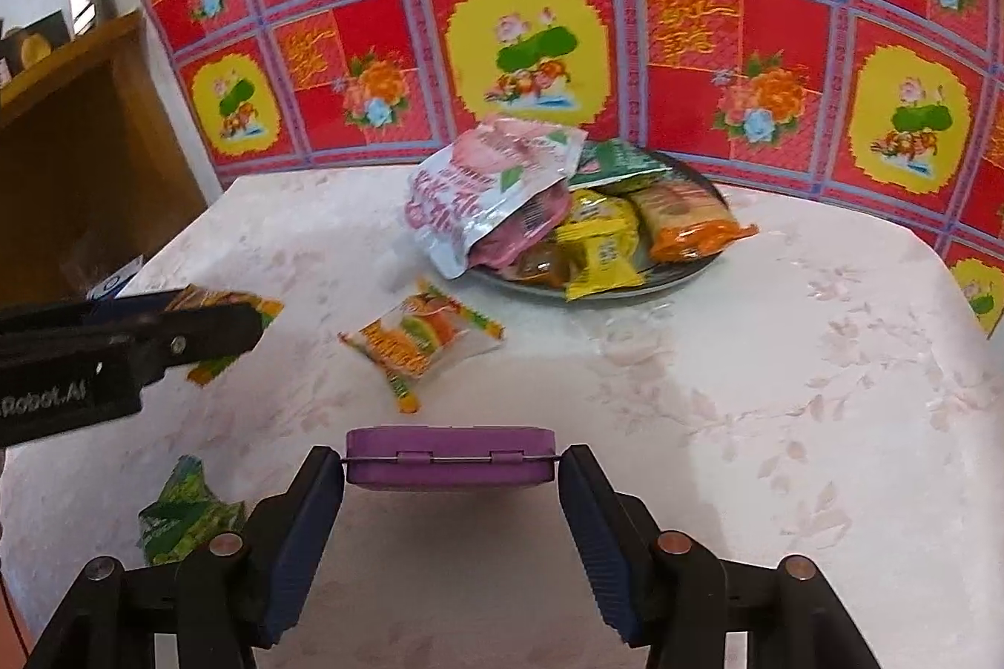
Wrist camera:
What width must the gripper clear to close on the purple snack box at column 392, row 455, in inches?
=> approximately 0.6 inches
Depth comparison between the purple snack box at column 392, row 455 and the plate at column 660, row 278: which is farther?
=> the plate
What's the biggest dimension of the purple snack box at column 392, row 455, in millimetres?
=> approximately 53 millimetres
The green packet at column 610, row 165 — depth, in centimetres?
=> approximately 23.2 centimetres
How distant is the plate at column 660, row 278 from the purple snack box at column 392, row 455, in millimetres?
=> approximately 150 millimetres
